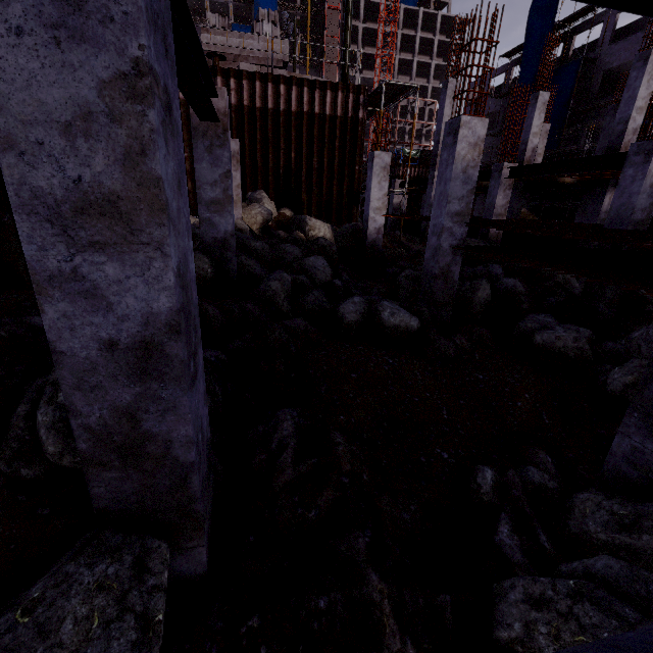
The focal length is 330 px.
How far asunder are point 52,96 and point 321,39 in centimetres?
8576

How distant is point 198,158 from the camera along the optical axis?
18.7ft

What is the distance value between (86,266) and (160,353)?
20.8 inches

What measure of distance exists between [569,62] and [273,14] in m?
29.5

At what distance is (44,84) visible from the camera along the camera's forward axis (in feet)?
4.16

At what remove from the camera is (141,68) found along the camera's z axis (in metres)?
1.31

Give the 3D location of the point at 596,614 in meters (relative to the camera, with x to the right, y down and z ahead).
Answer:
(1.85, 1.98, 2.24)

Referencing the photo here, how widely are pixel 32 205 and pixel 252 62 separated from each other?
18854mm

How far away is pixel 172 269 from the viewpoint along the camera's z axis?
1605 mm

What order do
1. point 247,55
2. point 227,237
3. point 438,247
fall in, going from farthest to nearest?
1. point 247,55
2. point 438,247
3. point 227,237

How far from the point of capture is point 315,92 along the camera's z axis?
13961 millimetres

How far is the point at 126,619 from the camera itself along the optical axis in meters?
1.69

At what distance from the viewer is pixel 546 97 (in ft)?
53.6

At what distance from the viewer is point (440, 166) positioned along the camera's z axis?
7125 millimetres

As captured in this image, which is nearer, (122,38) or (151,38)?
(122,38)

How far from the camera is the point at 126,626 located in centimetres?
167

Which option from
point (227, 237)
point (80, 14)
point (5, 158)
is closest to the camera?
point (80, 14)

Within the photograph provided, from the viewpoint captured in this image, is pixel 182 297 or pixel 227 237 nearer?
pixel 182 297

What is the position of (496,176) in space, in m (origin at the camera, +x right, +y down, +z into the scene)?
(6.43, -5.69, 12.35)

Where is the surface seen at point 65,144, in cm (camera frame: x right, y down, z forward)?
(-107, -75, 134)

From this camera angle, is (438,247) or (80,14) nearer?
(80,14)

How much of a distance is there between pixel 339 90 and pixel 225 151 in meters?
11.2

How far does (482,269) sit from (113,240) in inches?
452
